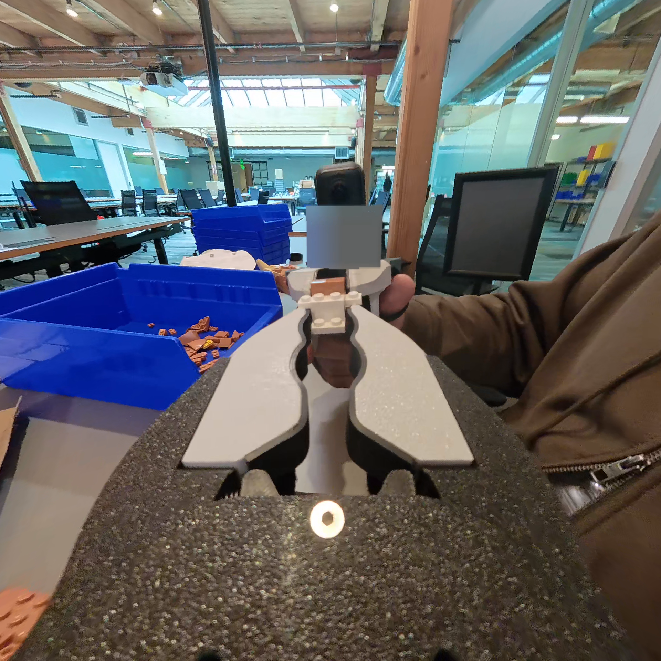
(1) Is the blue bin near 107,343 nearer to the point the photo was taken from than pixel 144,329? (yes/no)
Solution: Yes
(2) Pixel 114,42 — depth? Tell me briefly.
Solution: 4.62 m, roughly.
(3) What's the camera depth reading for pixel 478,465? Answer in a sentence.
Solution: It's roughly 0.06 m from the lens.
(4) Which has the lower depth value, pixel 289,48 or pixel 117,10? Answer in a sentence.
Solution: Pixel 117,10 is closer to the camera.
(5) Quick one: depth of pixel 489,286? Answer in a sentence.
Solution: I'd say 1.11 m.
(6) How far would I have to move to get from pixel 114,42 to the blue bin near 107,343 in a straight line? Tell me briefly.
Solution: Looks like 7.33 m.
